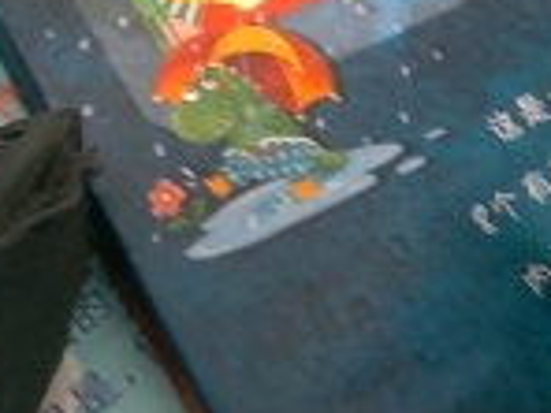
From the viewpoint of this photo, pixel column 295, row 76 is 10 cm away.
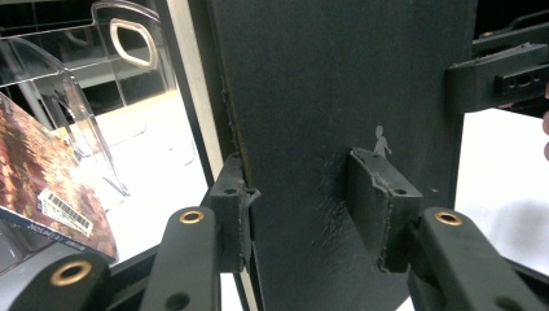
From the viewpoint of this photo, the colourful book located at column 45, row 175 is 20 cm away.
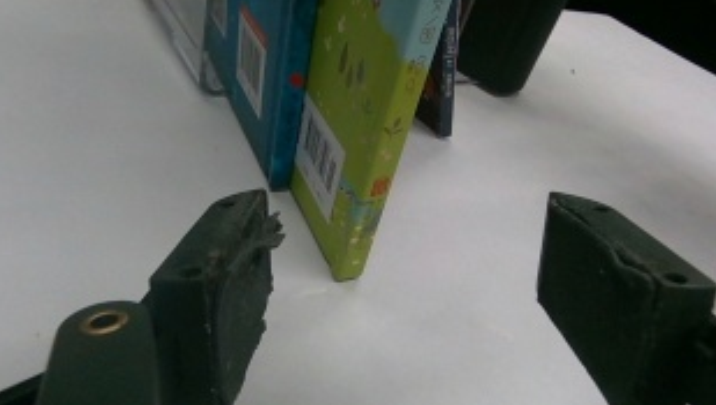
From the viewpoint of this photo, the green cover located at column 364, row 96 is 14 cm away.
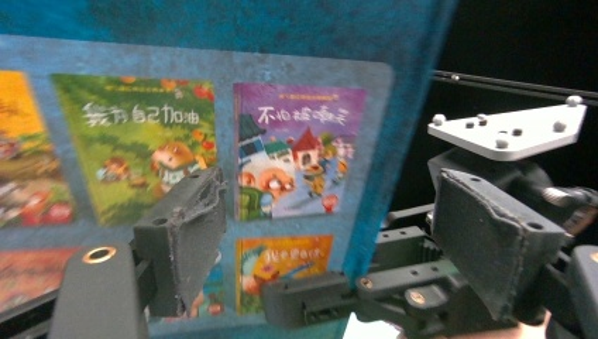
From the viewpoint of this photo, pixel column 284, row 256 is 15 cm away.
